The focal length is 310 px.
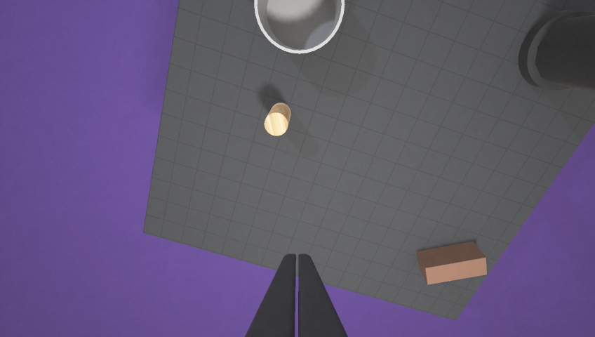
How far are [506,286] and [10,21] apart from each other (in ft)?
7.44

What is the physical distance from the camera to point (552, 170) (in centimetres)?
44.0

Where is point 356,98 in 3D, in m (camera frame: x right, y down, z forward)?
(0.079, -0.093, 0.411)

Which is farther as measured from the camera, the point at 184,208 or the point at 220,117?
the point at 184,208

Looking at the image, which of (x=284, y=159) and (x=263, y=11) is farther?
(x=284, y=159)

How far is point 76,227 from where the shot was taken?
1396 millimetres

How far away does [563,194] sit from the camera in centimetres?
125.7

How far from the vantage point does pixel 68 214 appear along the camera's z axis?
1371 millimetres

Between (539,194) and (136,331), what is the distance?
6.127 ft

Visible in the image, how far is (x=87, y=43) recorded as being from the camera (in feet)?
3.61

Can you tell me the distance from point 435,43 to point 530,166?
226mm

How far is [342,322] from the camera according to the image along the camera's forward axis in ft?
5.10

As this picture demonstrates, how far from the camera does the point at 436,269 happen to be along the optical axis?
0.46m

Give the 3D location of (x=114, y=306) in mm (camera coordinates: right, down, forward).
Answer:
(-928, 697, 1566)

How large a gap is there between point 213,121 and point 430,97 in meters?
0.29

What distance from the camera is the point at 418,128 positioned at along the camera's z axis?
16.66 inches

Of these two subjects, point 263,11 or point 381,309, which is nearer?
point 263,11
